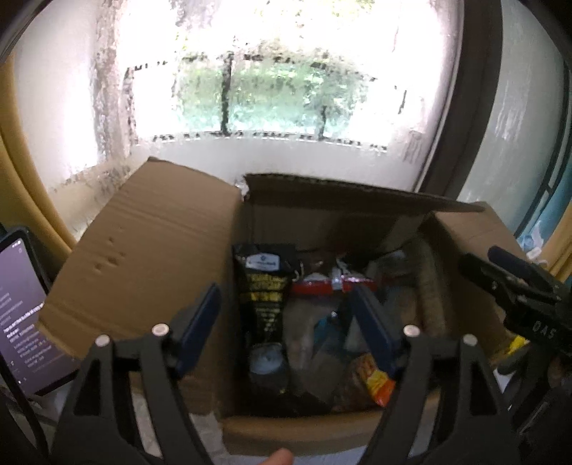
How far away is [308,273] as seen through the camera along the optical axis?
20.5 centimetres

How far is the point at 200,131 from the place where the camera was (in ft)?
0.741

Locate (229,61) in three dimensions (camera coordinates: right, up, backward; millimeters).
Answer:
(-58, 180, -176)

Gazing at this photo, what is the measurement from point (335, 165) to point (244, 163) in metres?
0.121

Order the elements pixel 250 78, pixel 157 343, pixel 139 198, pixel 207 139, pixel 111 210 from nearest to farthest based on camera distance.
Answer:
pixel 157 343, pixel 111 210, pixel 139 198, pixel 250 78, pixel 207 139

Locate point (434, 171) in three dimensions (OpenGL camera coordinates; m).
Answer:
(0.253, 0.100, -0.293)

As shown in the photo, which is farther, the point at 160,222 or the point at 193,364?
the point at 160,222

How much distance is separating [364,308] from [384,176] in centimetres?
27.4

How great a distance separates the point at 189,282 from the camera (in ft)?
0.431

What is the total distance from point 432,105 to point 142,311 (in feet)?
1.328

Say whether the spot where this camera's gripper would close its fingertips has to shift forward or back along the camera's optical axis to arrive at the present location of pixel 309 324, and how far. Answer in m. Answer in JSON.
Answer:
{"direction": "forward", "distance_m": 0.049}

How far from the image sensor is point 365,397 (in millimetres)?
114

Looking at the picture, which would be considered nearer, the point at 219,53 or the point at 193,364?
the point at 193,364

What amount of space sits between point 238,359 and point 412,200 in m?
0.195

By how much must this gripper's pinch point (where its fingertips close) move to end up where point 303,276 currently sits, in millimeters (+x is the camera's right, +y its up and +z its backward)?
(19, -7, -73)

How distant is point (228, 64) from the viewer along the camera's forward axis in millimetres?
178

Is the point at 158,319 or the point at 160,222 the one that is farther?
the point at 160,222

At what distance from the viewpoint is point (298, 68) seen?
0.190 m

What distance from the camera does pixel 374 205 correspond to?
0.218 m

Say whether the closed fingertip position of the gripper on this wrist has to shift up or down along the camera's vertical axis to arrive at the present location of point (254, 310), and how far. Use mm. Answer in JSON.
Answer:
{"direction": "down", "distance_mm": 23}

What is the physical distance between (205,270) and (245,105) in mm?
181

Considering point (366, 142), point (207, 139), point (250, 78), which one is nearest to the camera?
point (250, 78)

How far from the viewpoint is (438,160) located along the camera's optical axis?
28.1cm

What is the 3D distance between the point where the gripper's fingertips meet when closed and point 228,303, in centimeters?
4.5

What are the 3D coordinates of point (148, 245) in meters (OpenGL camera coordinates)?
(-0.093, -0.010, -0.131)

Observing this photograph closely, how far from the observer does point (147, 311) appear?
0.102 m

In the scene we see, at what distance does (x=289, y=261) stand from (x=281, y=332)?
0.056 m
